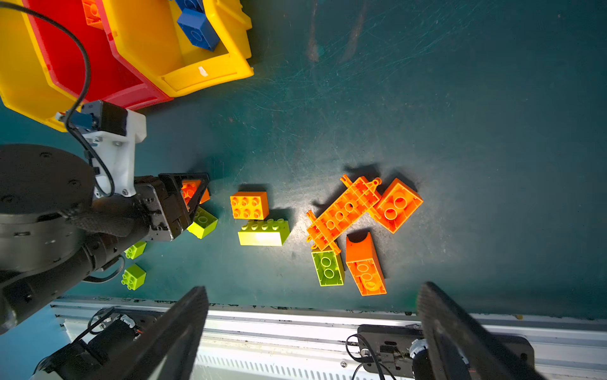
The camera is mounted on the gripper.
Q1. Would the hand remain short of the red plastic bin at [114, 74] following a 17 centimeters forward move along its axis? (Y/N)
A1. Y

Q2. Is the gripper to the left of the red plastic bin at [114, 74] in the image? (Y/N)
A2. N

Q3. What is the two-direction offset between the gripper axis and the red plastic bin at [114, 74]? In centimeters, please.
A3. 27 centimeters to the left, 7 centimeters up

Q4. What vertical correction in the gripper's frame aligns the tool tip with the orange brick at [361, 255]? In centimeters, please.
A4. 10 centimeters down

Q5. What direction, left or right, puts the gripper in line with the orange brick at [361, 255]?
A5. right

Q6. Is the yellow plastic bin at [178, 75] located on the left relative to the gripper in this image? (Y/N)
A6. Y

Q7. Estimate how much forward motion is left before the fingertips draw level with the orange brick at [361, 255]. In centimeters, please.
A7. 12 centimeters

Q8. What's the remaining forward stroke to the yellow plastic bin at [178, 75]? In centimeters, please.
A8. 21 centimeters

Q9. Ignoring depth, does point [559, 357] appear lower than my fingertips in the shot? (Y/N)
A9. Y

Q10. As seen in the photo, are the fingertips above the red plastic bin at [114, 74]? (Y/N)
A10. N

